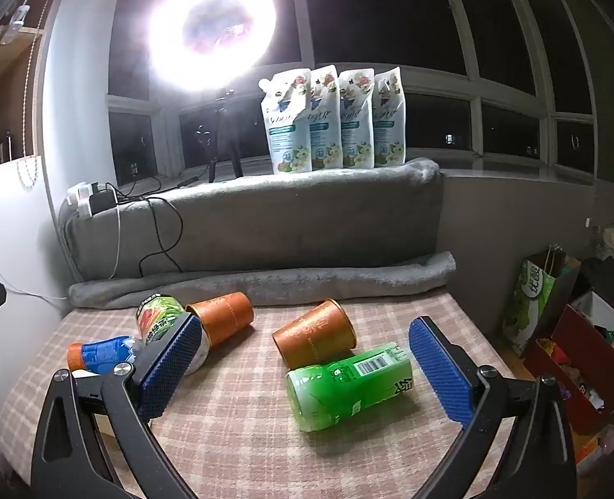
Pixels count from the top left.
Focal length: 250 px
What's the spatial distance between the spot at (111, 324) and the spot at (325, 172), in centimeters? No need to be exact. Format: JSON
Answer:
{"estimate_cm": 48}
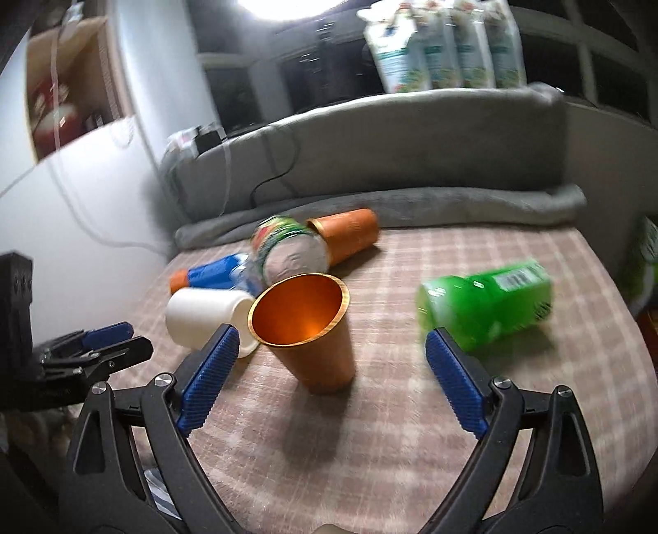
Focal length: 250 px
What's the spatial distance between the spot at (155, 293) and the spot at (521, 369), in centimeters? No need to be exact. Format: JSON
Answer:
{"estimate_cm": 55}
